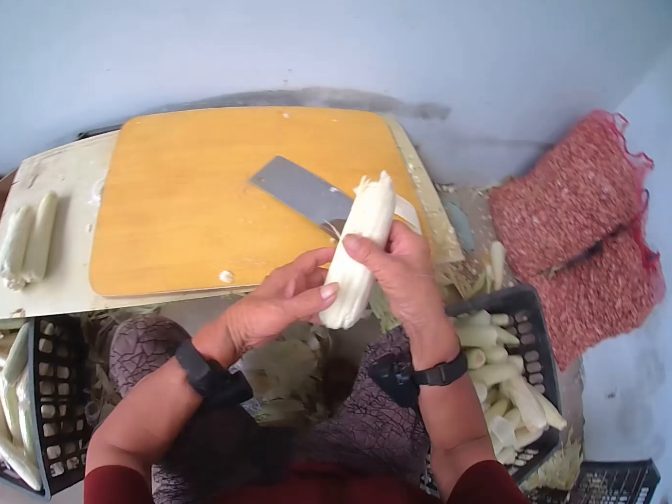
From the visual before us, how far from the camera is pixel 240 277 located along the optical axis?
0.409m

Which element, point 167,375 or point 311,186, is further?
point 311,186

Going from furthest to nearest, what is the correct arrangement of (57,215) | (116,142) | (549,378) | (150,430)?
(549,378)
(116,142)
(57,215)
(150,430)

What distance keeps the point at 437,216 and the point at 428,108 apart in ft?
1.088

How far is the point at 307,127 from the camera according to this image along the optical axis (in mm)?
576

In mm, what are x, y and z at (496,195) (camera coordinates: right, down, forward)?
(592, -209, 968)

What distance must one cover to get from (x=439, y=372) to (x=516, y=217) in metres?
0.782

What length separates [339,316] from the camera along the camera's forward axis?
1.008 ft

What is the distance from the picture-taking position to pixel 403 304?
10.84 inches

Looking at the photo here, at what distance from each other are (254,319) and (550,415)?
2.270 ft

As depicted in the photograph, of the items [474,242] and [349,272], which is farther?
[474,242]

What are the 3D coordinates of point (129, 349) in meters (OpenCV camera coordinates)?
(-0.220, 0.105, 0.252)

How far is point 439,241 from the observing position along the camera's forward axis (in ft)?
1.822

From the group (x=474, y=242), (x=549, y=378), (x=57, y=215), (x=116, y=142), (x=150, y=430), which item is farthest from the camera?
(x=474, y=242)

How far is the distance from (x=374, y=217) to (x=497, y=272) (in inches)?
31.45

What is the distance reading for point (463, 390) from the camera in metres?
0.282

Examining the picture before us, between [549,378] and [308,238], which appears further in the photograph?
[549,378]

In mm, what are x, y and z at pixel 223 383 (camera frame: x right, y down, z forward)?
(-114, 136, 272)

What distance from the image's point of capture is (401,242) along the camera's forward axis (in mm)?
299

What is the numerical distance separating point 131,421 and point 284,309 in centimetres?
19.0

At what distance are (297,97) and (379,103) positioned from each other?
0.649 ft

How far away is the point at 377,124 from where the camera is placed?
0.646m

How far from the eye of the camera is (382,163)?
59.2 cm
